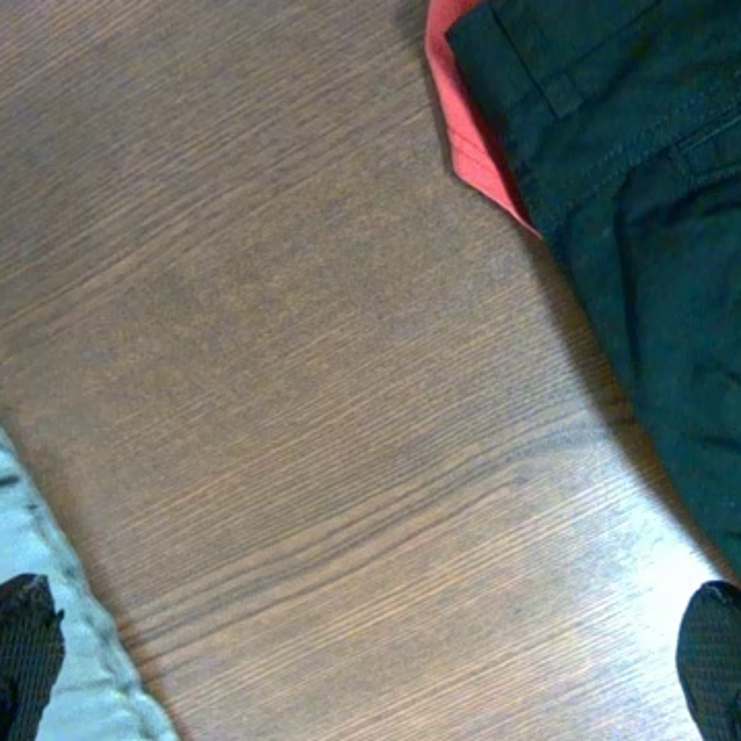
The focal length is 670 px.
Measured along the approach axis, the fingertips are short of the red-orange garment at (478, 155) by 23 cm.
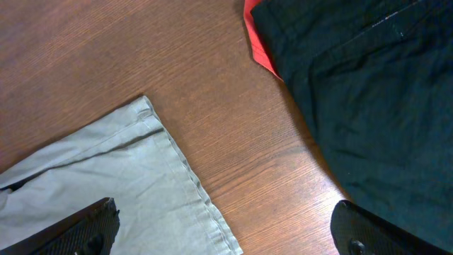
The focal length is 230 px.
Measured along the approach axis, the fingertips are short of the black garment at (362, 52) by 20 cm.
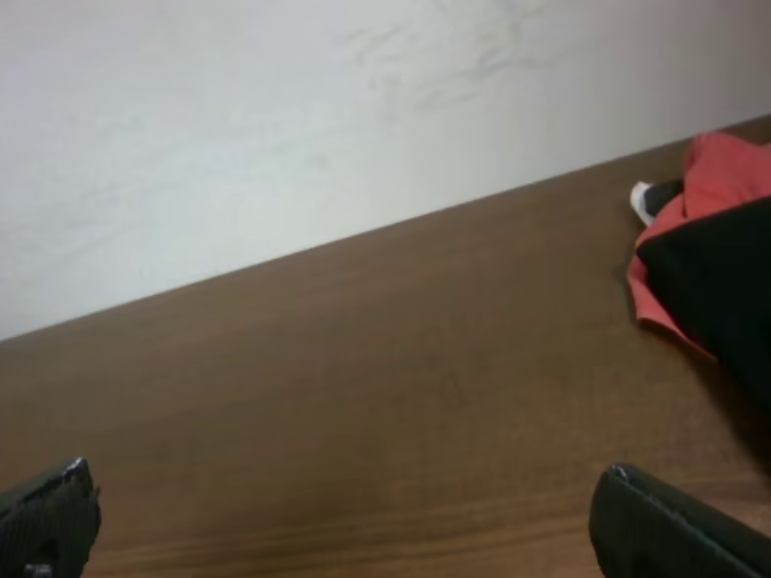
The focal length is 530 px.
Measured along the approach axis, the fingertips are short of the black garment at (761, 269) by 22 cm.
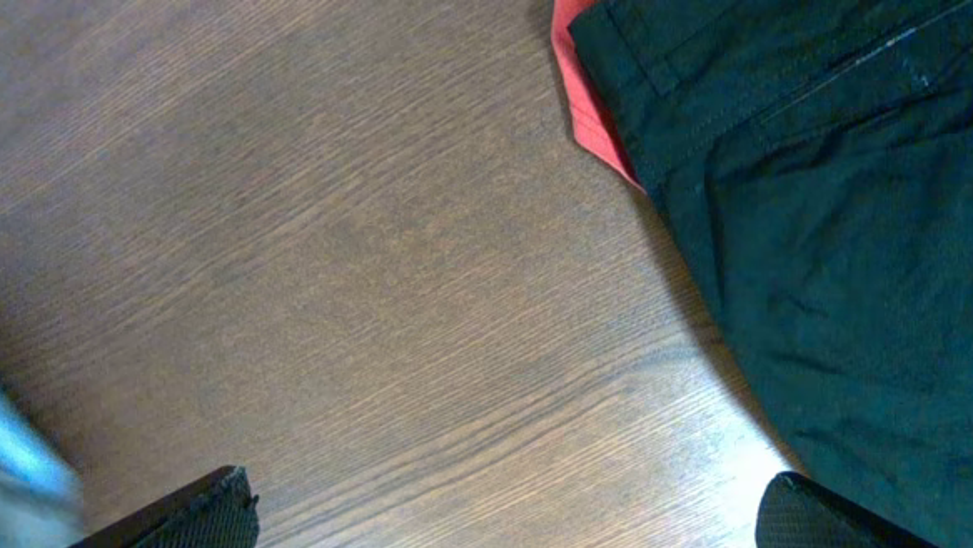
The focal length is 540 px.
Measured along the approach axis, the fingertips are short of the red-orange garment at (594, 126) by 23 cm.
